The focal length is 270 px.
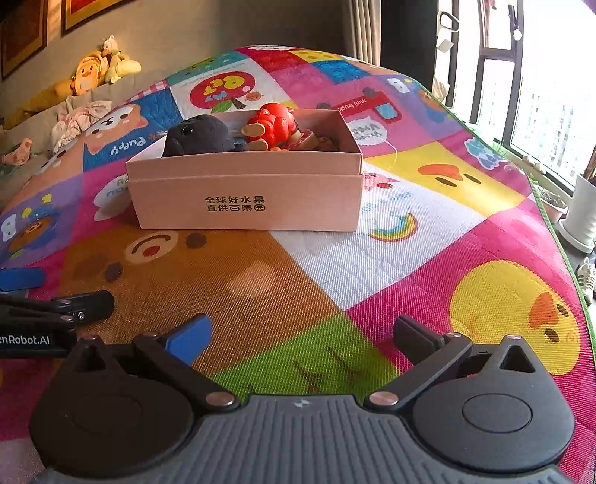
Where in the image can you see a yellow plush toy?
(89, 75)

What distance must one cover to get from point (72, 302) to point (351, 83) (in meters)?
0.57

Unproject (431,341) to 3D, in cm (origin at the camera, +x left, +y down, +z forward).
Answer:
(-4.9, 3.4, 9.3)

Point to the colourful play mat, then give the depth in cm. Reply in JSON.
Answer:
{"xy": [373, 261], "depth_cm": 20.3}

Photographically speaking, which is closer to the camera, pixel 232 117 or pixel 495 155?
pixel 232 117

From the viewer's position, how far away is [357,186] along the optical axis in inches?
8.07

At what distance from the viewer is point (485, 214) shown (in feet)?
0.83

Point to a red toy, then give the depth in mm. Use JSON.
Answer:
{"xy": [274, 121], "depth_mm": 288}

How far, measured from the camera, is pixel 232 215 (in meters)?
0.23

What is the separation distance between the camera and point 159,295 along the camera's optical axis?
0.571 feet

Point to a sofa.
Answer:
[34, 119]

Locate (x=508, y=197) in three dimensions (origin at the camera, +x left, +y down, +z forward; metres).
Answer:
(-0.309, -0.080, 0.325)

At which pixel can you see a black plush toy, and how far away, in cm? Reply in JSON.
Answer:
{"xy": [197, 136], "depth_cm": 20.0}

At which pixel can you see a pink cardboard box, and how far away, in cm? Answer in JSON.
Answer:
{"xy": [246, 201], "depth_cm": 21.6}

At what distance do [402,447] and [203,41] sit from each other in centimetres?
161.7

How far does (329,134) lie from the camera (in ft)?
1.16

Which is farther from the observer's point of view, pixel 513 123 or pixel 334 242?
pixel 513 123

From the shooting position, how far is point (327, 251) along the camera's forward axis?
213 millimetres

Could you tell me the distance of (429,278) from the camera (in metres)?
0.19

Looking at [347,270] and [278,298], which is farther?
[347,270]

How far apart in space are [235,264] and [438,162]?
0.37 metres

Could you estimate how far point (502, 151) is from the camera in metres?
1.96
